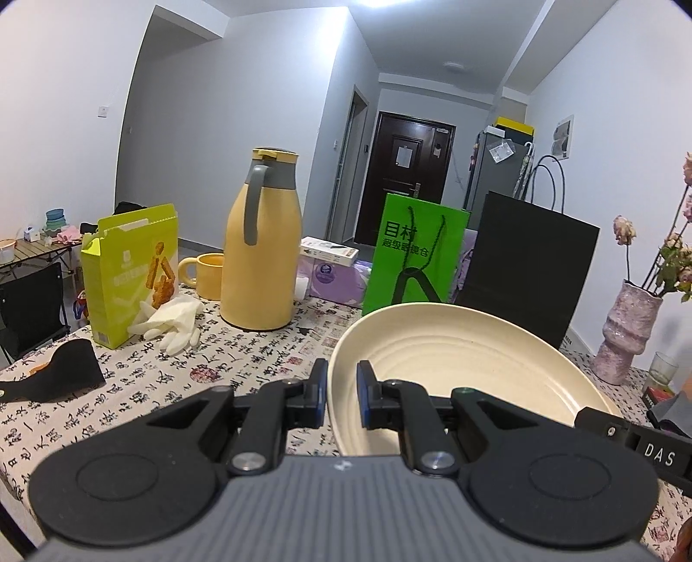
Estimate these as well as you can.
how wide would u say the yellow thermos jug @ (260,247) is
I'd say 13.7 centimetres.

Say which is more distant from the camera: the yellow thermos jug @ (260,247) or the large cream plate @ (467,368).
The farther one is the yellow thermos jug.

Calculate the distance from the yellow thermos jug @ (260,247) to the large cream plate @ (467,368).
I'd say 41.0 centimetres.

